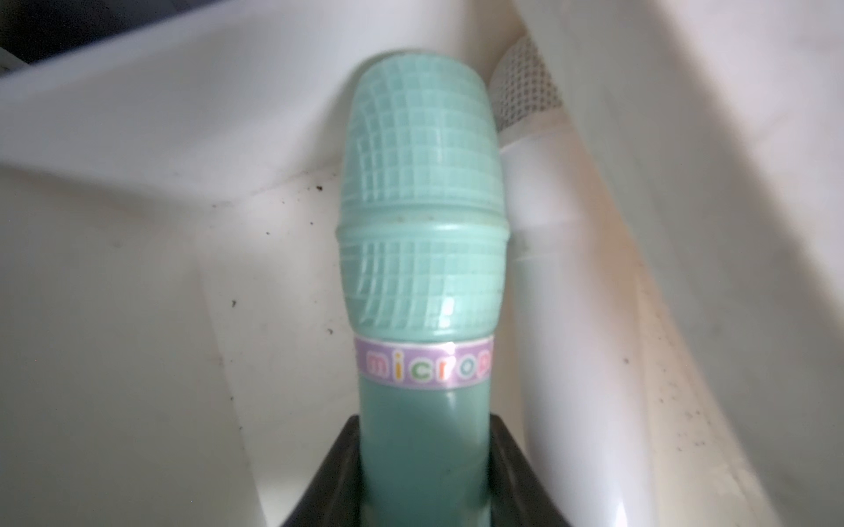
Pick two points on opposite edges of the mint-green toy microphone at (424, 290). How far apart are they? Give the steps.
Physical size ~ 4.2 cm
Edges: (343, 290), (502, 290)
Size in the image = 502 - 343 = 159 px
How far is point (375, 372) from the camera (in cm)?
7.5
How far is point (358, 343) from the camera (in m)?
0.078
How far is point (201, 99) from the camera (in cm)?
6.4
